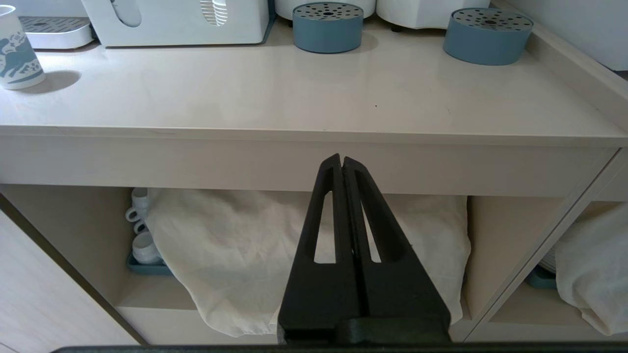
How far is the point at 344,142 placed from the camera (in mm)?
363

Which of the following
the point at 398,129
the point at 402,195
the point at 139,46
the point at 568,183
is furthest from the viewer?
the point at 402,195

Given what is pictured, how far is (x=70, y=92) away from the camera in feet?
1.408

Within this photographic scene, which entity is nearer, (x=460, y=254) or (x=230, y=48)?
(x=230, y=48)

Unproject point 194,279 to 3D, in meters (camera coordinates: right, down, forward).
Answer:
(-0.261, 0.218, 0.691)

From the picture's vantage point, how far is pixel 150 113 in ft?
1.263

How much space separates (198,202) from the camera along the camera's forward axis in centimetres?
68.7

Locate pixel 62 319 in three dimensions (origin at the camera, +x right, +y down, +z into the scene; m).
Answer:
(-0.584, 0.327, 0.735)

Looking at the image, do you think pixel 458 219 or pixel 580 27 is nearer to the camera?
pixel 580 27

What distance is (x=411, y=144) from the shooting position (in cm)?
36.0

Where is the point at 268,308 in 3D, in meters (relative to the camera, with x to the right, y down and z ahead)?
(-0.101, 0.285, 0.701)

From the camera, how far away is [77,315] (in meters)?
0.713

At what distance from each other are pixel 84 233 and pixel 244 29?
1.638 ft

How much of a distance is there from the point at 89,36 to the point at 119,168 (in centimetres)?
29.6

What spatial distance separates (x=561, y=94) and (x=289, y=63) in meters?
0.373

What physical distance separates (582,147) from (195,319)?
2.556ft

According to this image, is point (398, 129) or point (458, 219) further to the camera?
point (458, 219)

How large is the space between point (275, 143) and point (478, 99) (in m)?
0.262

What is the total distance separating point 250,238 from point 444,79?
466 millimetres

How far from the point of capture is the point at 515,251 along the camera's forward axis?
537 millimetres

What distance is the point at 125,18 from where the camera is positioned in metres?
0.510

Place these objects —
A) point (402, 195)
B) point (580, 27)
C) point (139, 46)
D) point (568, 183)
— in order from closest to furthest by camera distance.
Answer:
point (568, 183), point (580, 27), point (139, 46), point (402, 195)

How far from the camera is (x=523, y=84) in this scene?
1.421ft
